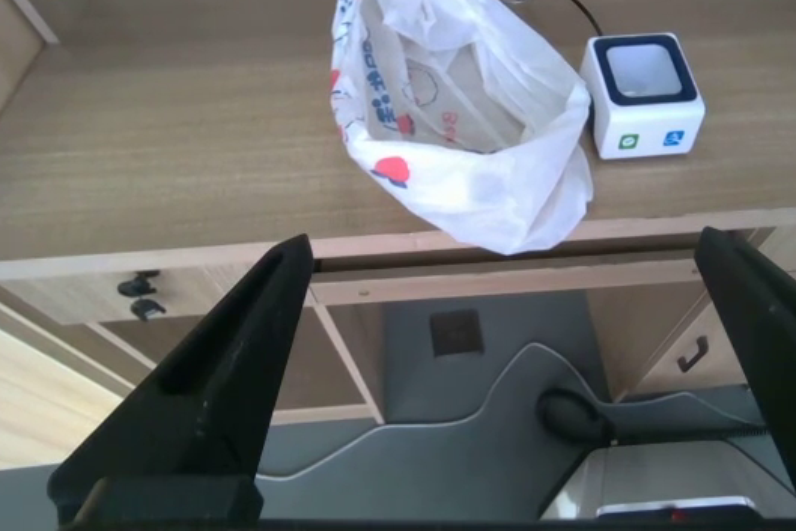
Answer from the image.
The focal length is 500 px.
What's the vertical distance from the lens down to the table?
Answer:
The camera is at 14.2 inches.
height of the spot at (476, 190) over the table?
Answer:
Its height is 2.9 inches.
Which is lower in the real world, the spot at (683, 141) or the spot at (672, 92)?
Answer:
The spot at (683, 141) is lower.
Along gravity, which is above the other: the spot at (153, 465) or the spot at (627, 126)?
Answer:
The spot at (153, 465) is higher.
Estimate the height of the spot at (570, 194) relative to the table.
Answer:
Its height is 1.0 inches.
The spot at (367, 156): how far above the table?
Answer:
It's 3.8 inches up.
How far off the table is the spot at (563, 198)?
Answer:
Its height is 1.1 inches.
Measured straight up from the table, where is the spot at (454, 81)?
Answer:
Its height is 0.0 inches.
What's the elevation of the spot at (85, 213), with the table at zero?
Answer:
Its height is 0.0 inches.
